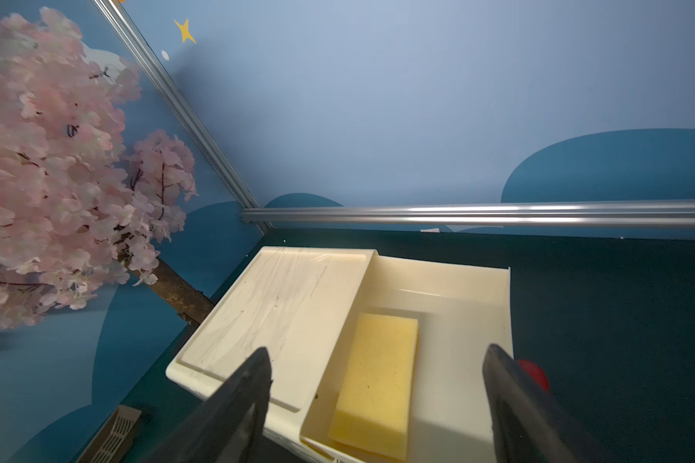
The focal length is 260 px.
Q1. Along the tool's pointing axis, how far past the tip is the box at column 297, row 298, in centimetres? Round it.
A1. 18 cm

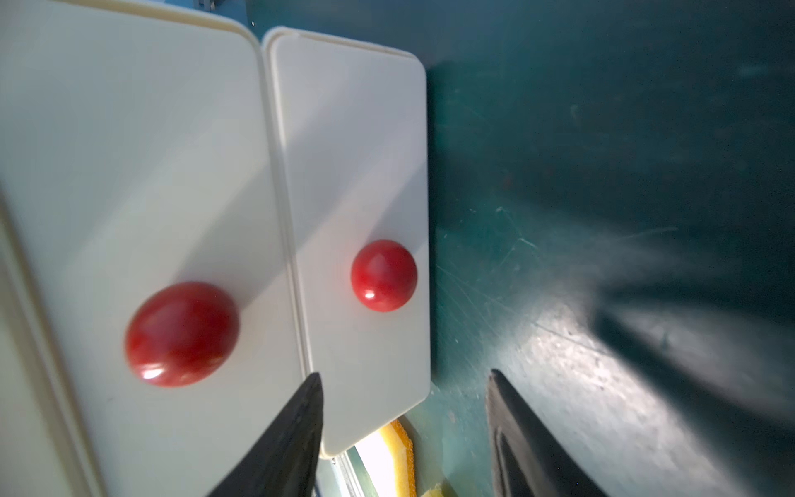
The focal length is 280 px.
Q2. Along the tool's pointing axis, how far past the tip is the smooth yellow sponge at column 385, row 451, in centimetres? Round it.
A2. 6 cm

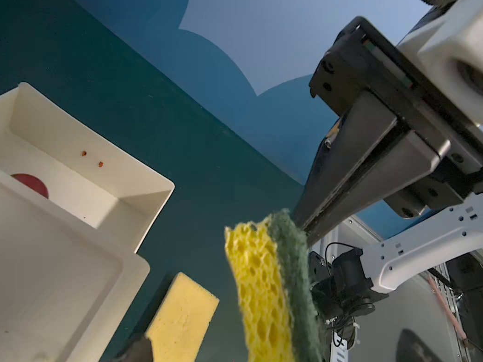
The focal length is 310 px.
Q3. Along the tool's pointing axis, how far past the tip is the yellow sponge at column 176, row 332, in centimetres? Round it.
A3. 19 cm

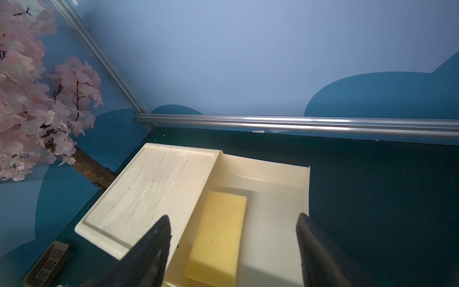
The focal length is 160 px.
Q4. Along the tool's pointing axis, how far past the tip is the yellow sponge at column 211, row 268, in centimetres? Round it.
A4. 6 cm

